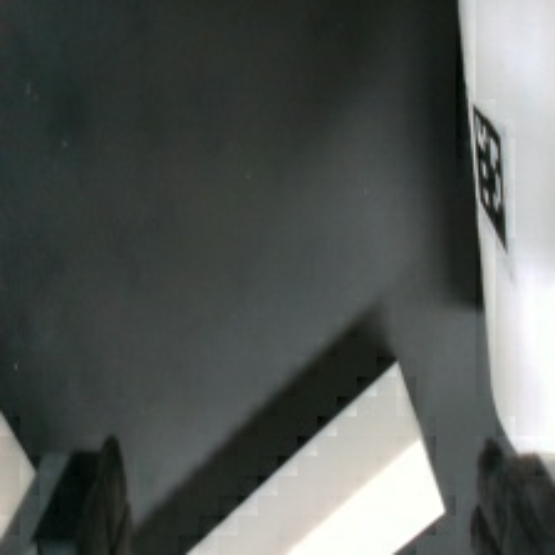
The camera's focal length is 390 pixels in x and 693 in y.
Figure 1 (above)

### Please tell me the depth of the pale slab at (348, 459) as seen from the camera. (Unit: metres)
Depth: 0.153 m.

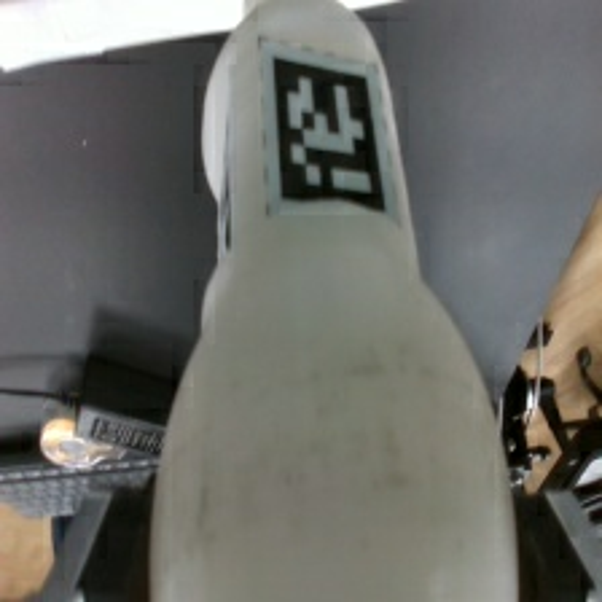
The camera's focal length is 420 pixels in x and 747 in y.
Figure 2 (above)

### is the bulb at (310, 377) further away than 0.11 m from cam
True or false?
false

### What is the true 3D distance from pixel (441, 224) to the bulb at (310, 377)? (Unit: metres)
Roughly 0.297 m in a straight line.

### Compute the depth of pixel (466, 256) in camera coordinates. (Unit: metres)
Depth: 0.367 m.

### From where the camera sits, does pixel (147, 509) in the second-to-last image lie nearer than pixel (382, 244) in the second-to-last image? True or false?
false

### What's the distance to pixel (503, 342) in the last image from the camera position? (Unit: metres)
Estimated at 0.450 m.

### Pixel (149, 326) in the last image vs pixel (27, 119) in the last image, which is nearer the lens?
Pixel (27, 119) in the last image, I think.

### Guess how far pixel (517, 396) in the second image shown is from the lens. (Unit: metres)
It's 0.571 m away.

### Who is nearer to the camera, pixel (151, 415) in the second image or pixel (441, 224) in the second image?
Closer: pixel (441, 224) in the second image

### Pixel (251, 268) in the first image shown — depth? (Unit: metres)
It's 0.155 m away.

